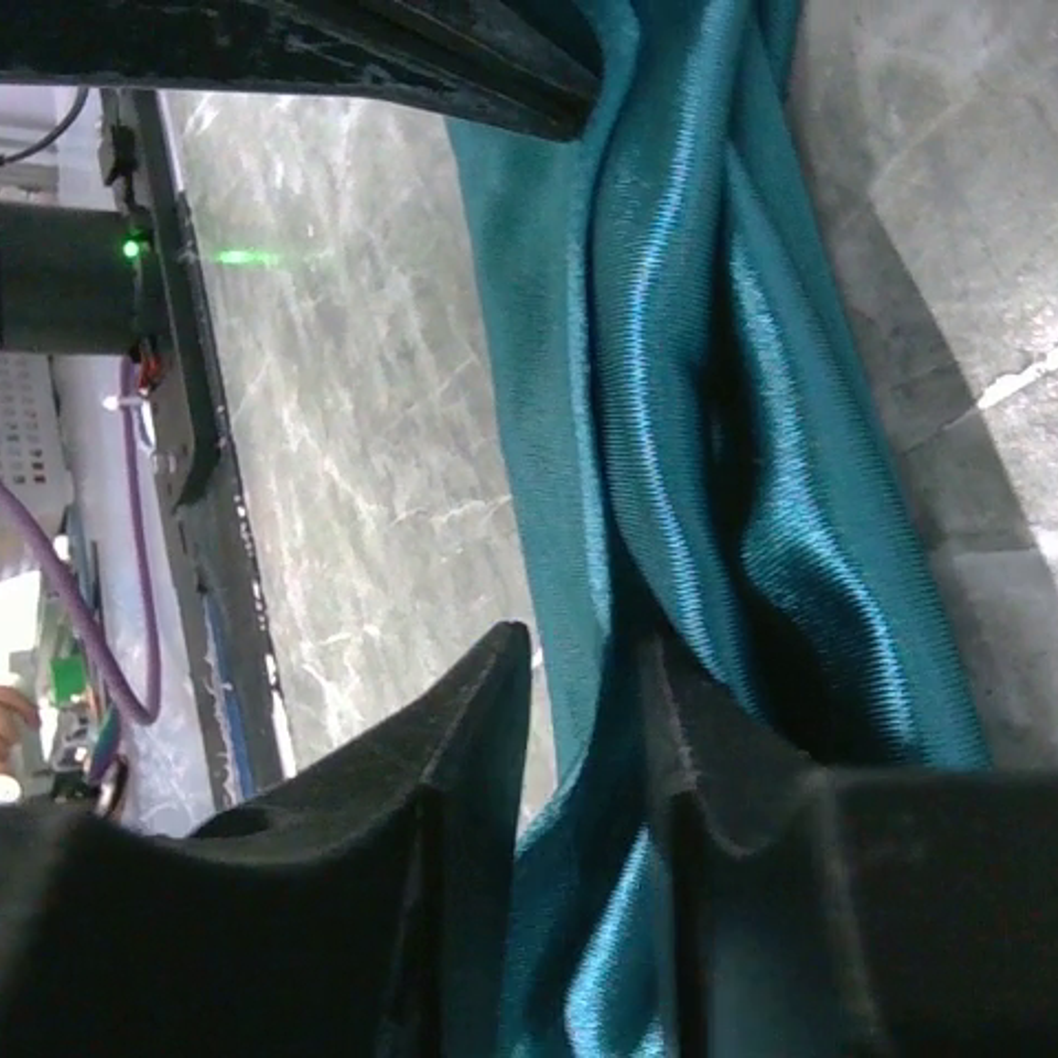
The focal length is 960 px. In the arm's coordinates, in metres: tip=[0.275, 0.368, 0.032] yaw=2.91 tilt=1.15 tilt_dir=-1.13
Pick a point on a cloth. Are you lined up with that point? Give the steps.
Cloth: at (713, 516)
Where the gripper would land if it went straight down: (591, 643)
Gap right in the picture ≈ 0.027 m
Gap up in the picture ≈ 0.021 m
Picture right, in the arm's axes = (cos(yaw), sin(yaw)) = (cos(2.91), sin(2.91)) = (-0.973, 0.230)
Picture up, in the arm's axes = (-sin(yaw), cos(yaw)) = (-0.230, -0.973)
Move = gap right × picture right + gap up × picture up = 0.027 × (-0.973, 0.230) + 0.021 × (-0.230, -0.973) = (-0.031, -0.014) m
Target = tip + move = (0.275, 0.368) + (-0.031, -0.014) = (0.244, 0.354) m
Length of the move = √((-0.031)² + (-0.014)²) = 0.034 m
Lined up (within 0.02 m)? 0.034 ≥ 0.02, so no
